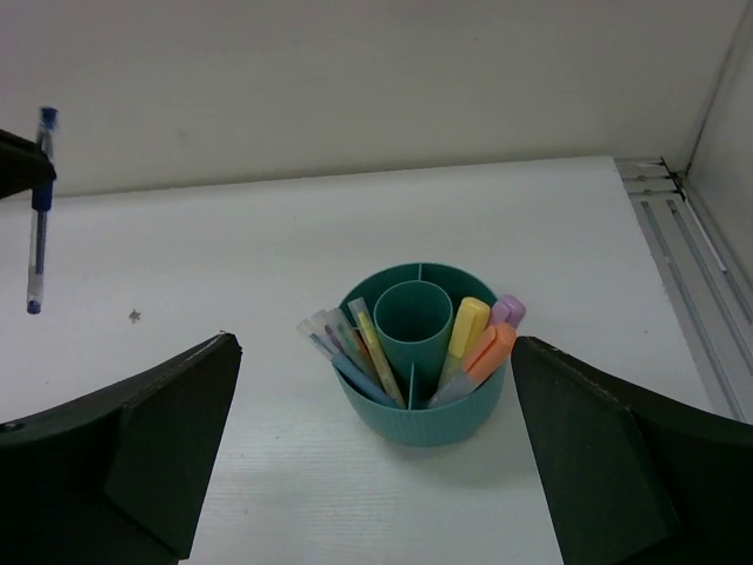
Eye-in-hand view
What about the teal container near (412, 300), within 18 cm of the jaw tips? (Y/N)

N

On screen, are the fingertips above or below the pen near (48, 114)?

below

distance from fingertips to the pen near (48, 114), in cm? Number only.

24.3

